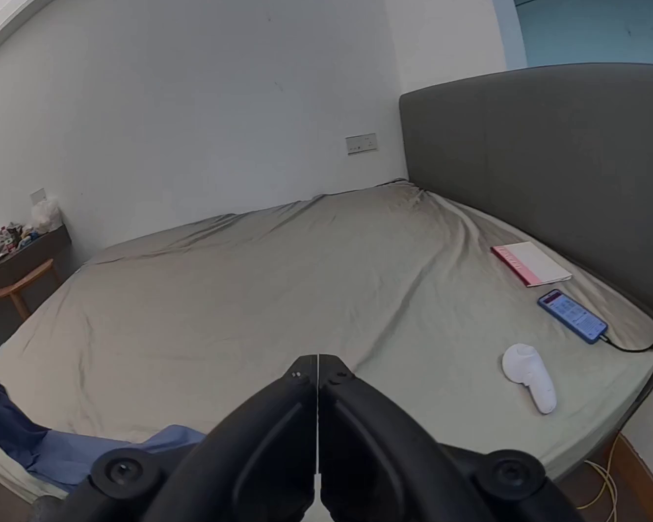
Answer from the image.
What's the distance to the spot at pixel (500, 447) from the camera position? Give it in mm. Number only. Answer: 274
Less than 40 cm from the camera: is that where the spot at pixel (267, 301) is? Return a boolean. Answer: false
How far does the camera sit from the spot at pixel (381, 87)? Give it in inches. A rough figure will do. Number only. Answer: 52
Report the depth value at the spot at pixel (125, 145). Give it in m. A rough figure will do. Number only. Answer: 1.20
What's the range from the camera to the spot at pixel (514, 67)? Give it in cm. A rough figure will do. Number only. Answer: 61
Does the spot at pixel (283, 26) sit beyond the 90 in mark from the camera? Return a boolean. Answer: false
